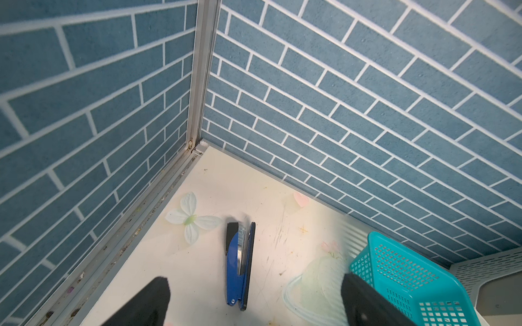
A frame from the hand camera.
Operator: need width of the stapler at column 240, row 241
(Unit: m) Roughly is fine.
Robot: 0.05
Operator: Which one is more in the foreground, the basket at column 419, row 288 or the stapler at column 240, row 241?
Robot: stapler
